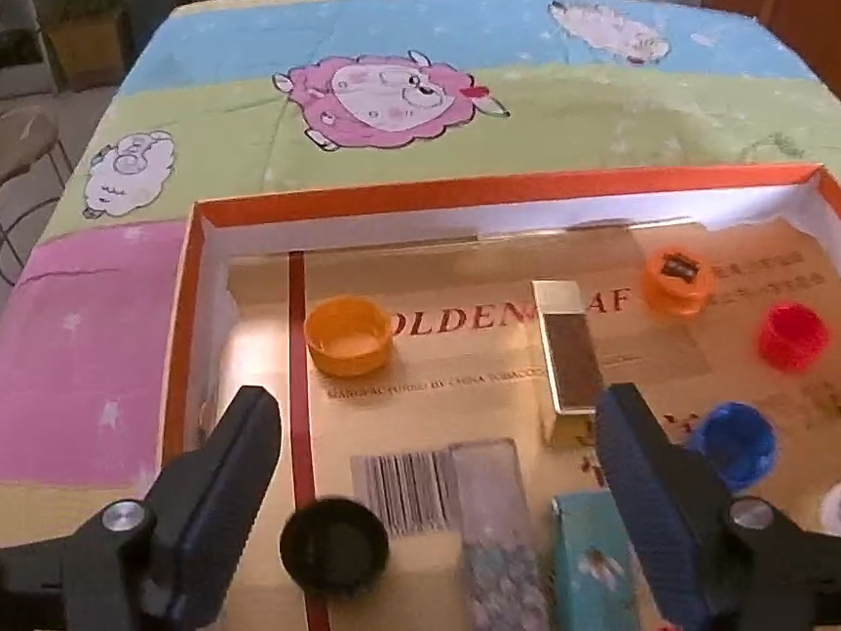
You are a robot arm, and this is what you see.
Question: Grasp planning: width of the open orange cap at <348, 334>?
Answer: About 3.1 cm.

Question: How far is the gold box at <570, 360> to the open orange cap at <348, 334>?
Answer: About 7.8 cm.

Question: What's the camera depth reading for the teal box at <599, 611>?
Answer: About 13.8 cm.

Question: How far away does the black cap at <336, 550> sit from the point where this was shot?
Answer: About 14.8 cm.

